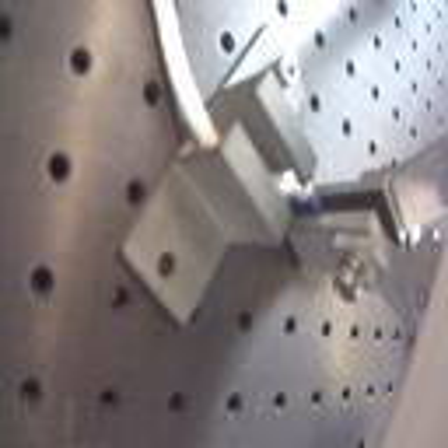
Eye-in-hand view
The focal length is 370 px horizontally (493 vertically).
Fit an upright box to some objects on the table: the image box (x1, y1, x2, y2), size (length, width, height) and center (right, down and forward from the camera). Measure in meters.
- metal angle bracket: [122, 126, 290, 326], [0.035, 0.028, 0.027], [-0.006, 0.003, 0.105] m

